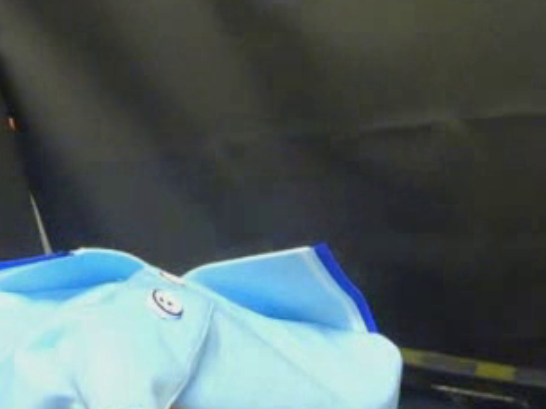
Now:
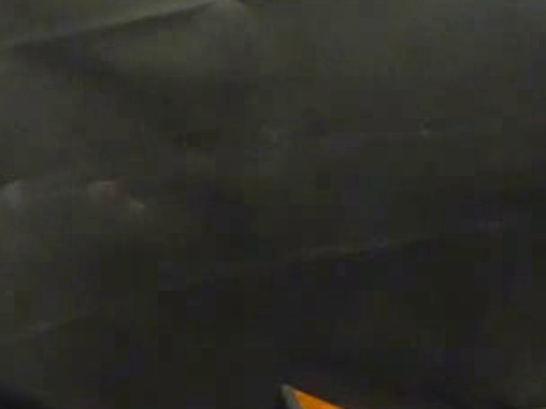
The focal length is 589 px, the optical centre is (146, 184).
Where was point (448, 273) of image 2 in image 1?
out of view
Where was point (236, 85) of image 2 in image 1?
[453, 187]
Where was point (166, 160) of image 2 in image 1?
[390, 240]
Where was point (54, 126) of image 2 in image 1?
[311, 201]
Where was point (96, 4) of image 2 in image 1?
[358, 112]
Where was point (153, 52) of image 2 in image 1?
[395, 154]
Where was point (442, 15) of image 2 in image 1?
out of view
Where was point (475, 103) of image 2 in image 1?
out of view
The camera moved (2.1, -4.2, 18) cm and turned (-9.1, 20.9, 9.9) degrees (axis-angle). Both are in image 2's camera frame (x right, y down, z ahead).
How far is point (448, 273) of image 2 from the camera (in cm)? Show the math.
Same point in image 1: out of view, so can't triangulate
Depth ≈ 72.1 cm
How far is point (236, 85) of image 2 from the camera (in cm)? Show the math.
Same point in image 1: (453, 187)
Lens distortion: too large to triangulate
Depth ≈ 59.9 cm
